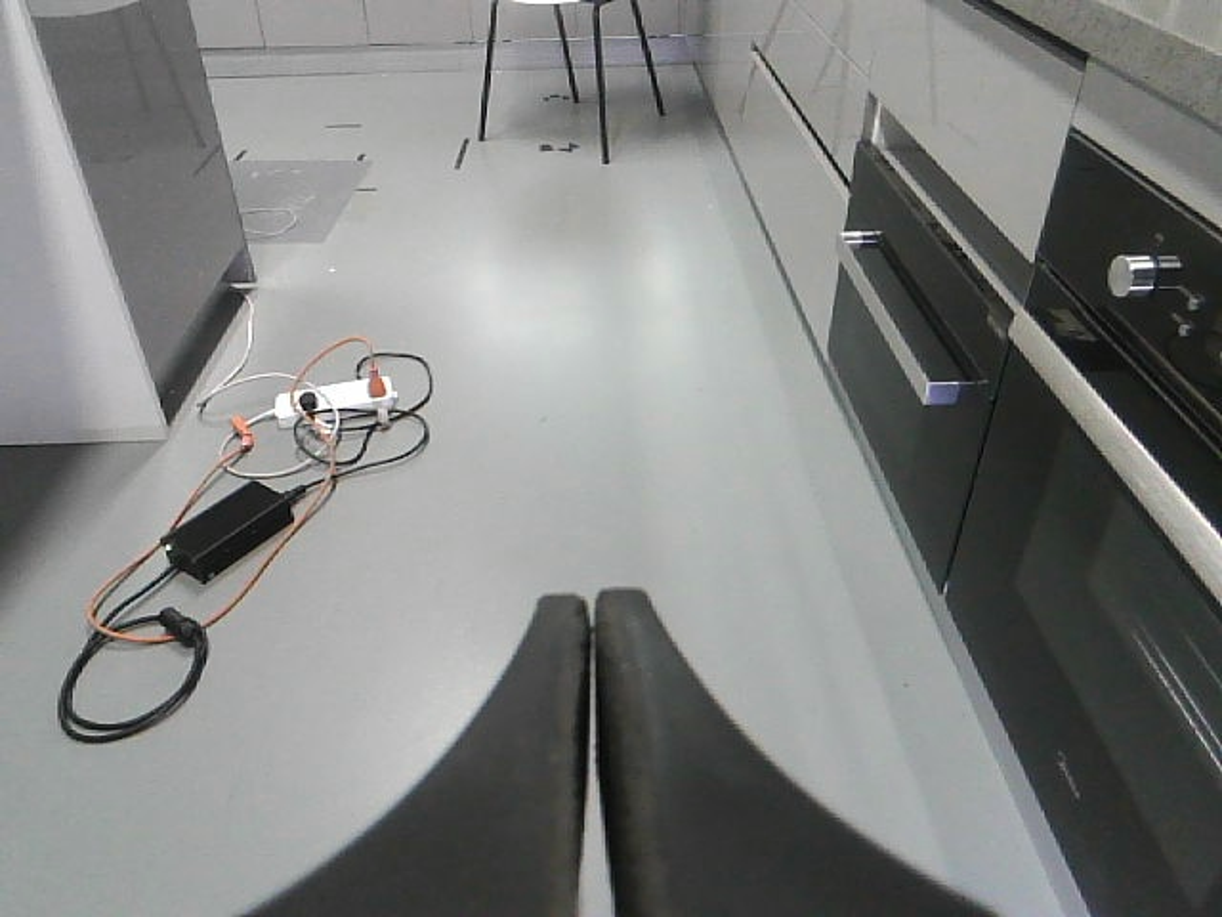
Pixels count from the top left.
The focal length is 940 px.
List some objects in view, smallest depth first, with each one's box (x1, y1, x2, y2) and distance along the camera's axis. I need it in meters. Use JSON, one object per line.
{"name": "gray cabinet", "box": [869, 0, 1083, 260], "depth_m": 0.995}
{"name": "black power adapter", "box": [160, 481, 306, 583], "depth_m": 1.397}
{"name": "gray cabinet", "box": [0, 0, 252, 443], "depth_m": 1.594}
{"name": "black cable", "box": [294, 352, 435, 480], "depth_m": 1.742}
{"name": "white power strip", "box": [275, 374, 397, 428], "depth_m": 1.770}
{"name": "gray cabinet", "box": [735, 69, 848, 348], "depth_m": 1.936}

